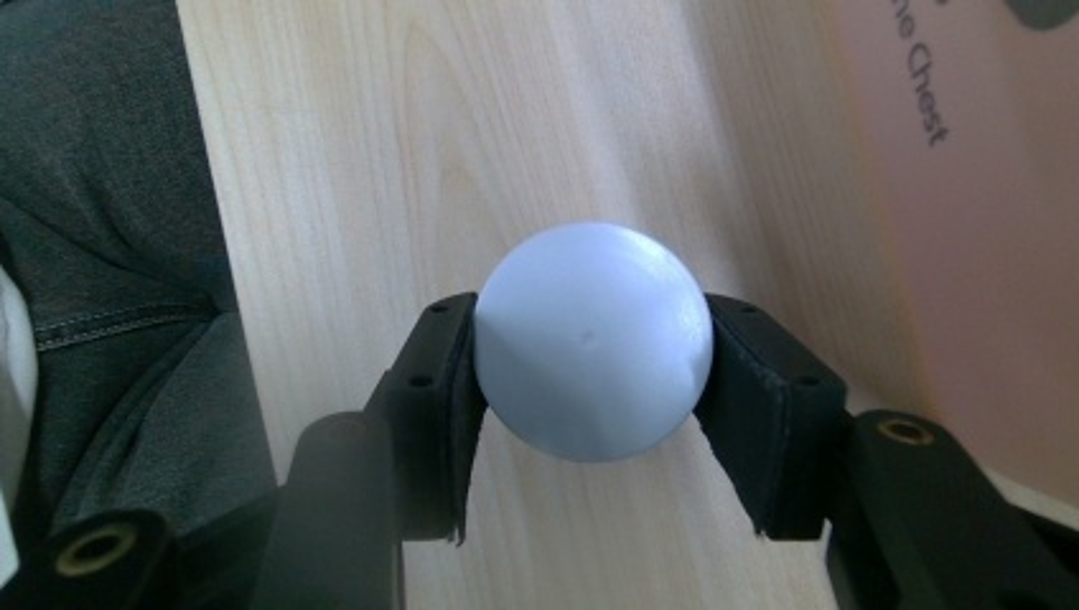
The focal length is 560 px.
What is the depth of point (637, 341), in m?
0.08
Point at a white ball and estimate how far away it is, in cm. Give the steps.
Pixel: (594, 321)
Edges: (477, 341), (711, 341)
Size in the image = 711 - 477 = 234 px
Actual size ≈ 3.5 cm
Depth = focal length · actual size / size in the image = 560 · 3.5 / 234 = 8.4 cm
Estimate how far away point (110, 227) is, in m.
0.25
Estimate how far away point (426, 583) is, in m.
0.15
